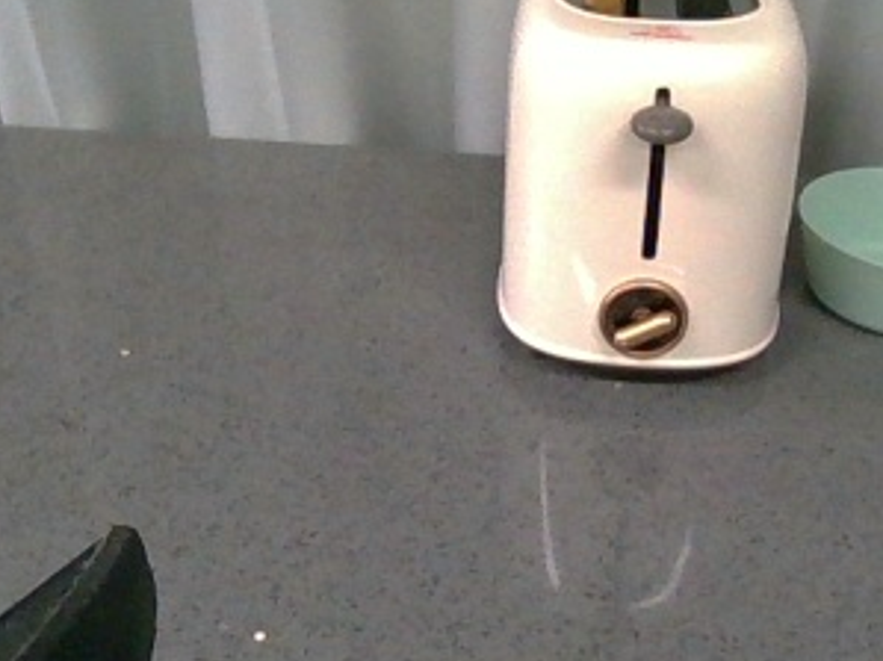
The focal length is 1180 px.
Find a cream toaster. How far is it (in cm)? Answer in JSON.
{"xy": [657, 119], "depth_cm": 46.1}
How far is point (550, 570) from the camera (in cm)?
45.3
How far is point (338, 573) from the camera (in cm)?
44.9
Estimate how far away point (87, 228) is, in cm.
69.2
